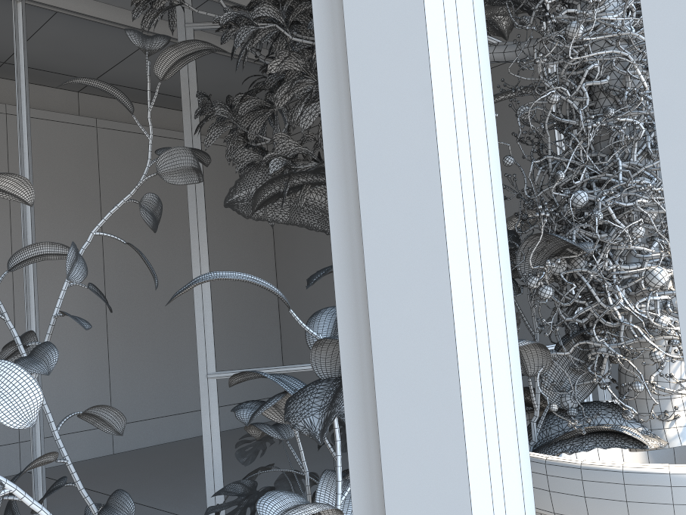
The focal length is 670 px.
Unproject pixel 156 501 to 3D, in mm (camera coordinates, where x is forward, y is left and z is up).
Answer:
(5245, 1460, -1910)

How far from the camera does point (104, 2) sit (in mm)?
6109

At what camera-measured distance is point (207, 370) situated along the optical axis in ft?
6.65

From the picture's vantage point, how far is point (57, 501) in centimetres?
551

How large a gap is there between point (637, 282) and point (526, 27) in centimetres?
42

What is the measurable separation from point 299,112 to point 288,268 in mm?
7950

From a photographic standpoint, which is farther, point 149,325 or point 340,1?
point 149,325

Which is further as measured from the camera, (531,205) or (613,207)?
(531,205)

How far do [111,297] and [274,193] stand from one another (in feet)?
22.1

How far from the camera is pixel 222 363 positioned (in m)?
8.68

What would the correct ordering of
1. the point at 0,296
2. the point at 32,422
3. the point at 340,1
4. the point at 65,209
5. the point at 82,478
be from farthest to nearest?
the point at 65,209, the point at 0,296, the point at 82,478, the point at 32,422, the point at 340,1

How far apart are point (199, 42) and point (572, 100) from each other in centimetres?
68

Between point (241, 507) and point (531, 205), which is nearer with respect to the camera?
point (531, 205)

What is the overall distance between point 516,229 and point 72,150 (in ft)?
24.4

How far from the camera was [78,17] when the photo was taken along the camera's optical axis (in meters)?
6.01

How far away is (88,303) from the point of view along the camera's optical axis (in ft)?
24.8

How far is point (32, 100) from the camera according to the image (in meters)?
7.84

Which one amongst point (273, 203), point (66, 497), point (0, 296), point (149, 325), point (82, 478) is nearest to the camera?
point (273, 203)

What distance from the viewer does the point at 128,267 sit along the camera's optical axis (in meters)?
7.93

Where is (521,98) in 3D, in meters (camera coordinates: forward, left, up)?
(6.73, -1.79, 1.59)

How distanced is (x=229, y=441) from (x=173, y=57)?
7.01 meters

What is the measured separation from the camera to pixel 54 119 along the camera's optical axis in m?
7.53

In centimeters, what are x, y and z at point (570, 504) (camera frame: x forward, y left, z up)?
(85, -29, -32)
